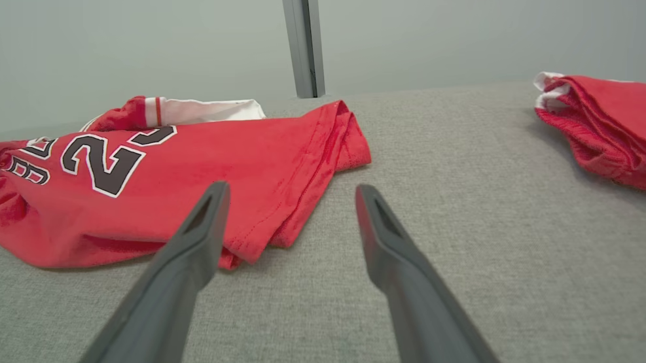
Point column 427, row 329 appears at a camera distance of 2.6 inches.
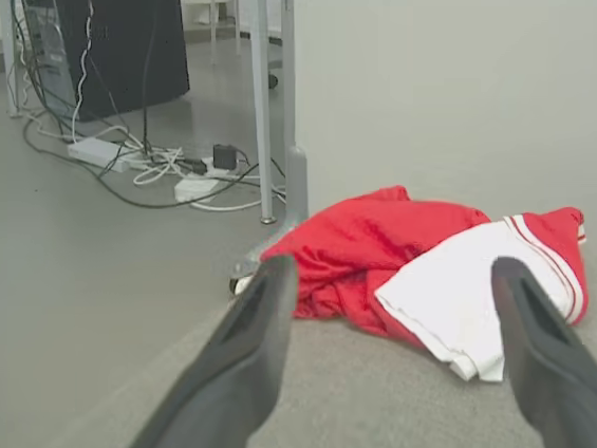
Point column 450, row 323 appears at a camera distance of 11.1 inches.
